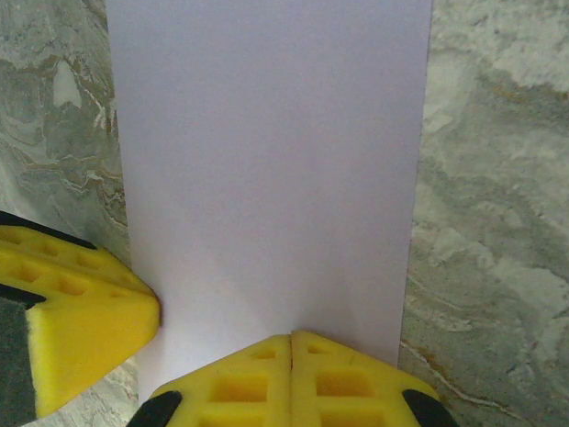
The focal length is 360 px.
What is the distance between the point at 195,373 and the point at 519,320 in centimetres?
6.2

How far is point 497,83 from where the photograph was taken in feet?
0.202

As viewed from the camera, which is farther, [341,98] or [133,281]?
[133,281]

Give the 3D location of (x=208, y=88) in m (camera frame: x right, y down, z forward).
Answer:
(-0.021, -0.035, 0.100)

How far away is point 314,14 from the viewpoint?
0.079m

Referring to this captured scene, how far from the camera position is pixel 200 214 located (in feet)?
0.356

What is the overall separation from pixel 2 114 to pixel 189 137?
136 mm

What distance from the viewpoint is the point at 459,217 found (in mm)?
68

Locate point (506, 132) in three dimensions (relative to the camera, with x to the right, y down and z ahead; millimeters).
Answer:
(39, -14, 62)

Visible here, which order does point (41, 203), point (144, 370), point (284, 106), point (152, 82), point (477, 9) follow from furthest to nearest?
point (41, 203)
point (144, 370)
point (152, 82)
point (284, 106)
point (477, 9)

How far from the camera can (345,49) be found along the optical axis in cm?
7.6

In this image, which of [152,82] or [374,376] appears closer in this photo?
[374,376]

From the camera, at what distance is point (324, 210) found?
8.5 centimetres

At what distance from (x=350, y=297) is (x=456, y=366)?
2.6 centimetres

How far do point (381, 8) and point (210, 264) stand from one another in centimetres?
8.0

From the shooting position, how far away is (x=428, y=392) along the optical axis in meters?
0.063

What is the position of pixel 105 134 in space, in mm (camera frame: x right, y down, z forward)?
(-65, -29, 131)

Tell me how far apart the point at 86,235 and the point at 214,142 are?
3.32 inches

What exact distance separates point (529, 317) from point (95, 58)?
0.148 meters

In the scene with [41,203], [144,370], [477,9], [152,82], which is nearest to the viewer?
[477,9]

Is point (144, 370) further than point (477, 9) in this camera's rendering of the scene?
Yes

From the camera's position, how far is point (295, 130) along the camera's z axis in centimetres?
8.6

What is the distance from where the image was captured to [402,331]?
0.078 metres
